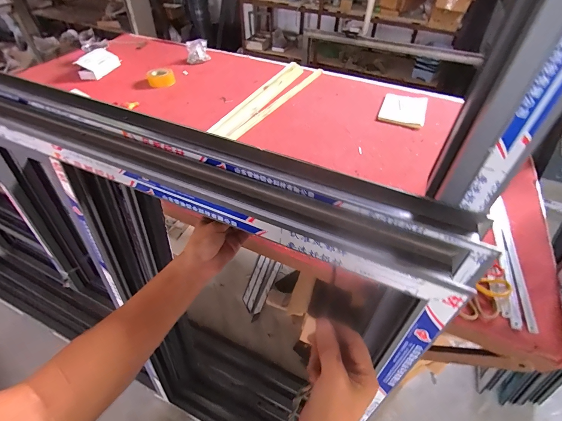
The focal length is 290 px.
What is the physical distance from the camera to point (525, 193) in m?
0.945

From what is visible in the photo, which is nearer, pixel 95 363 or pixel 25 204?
pixel 95 363

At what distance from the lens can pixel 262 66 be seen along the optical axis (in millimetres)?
1663

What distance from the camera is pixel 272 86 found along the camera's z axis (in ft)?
4.703

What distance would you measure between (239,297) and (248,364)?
0.347 m

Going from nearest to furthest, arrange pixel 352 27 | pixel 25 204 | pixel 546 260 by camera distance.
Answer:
pixel 546 260
pixel 25 204
pixel 352 27

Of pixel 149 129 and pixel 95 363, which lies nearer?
pixel 95 363

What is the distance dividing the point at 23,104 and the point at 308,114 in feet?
3.180

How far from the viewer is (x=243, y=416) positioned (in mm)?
1187

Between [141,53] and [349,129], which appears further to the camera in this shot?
[141,53]

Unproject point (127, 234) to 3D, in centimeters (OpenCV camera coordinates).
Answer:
(-34.4, 5.3, 65.6)

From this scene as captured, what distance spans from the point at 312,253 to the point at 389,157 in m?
0.872

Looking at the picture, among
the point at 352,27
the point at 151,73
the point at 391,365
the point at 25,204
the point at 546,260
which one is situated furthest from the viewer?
the point at 352,27

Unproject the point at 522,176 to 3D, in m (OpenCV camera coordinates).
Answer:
(0.829, -0.116, 1.005)

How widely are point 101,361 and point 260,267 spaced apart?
1.320 meters

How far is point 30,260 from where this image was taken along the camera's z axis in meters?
1.630

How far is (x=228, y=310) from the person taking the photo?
4.910ft

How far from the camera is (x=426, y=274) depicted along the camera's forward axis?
1.003 ft

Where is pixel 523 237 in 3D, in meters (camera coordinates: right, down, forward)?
(0.691, 0.078, 0.832)

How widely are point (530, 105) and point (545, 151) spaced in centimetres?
114.5

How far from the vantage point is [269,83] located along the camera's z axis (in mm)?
1458

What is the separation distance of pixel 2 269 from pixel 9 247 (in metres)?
0.128

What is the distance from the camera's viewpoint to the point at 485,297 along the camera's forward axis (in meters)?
0.706
